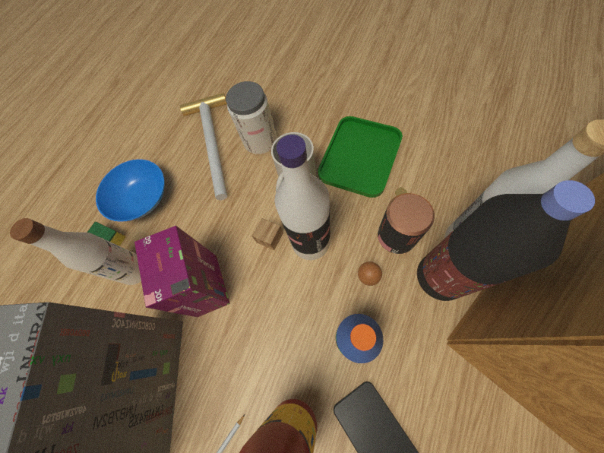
Operator: Quick one: depth of the bottle at pixel (359, 338)?
Robot: 35.2 cm
Operator: Quick one: depth of the cube at pixel (267, 234)?
Robot: 54.5 cm
Operator: Quick one: depth of the box at pixel (179, 274)?
Robot: 40.2 cm
Operator: Quick one: depth of the surface at (233, 319)?
Robot: 53.4 cm
Operator: Quick one: depth of the can at pixel (405, 223)?
Robot: 45.5 cm
Operator: Quick one: depth of the surface at (523, 234)?
Robot: 27.5 cm
Operator: closer one? the surface at (113, 215) / the surface at (263, 426)
Robot: the surface at (263, 426)
